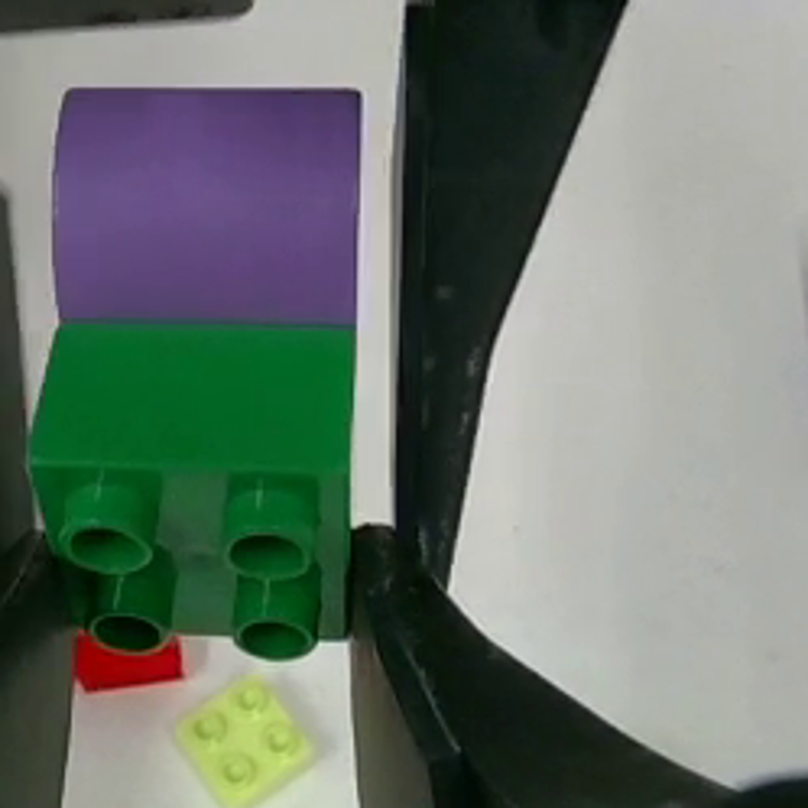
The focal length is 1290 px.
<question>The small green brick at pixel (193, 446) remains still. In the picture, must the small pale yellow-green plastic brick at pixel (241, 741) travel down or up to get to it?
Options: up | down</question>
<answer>up</answer>
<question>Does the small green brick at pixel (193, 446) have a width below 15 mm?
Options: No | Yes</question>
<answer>No</answer>
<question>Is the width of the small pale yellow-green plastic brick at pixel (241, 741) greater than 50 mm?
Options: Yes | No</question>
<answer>No</answer>
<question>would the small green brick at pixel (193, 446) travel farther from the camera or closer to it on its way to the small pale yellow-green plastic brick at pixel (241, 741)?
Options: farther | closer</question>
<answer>farther</answer>
